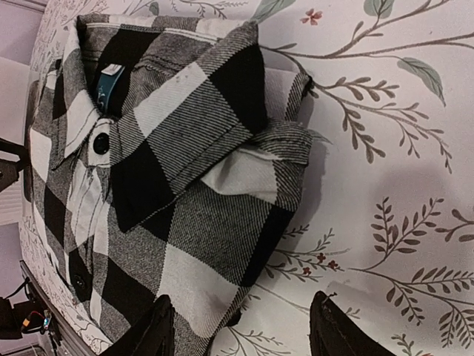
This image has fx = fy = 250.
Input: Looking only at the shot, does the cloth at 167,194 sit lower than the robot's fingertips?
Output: no
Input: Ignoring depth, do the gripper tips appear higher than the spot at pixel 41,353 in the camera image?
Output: yes
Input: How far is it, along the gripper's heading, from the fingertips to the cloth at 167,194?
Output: 2.3 cm
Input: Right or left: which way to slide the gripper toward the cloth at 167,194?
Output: left
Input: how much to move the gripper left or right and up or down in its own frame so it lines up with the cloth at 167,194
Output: left: 3.0 cm and up: 3.9 cm
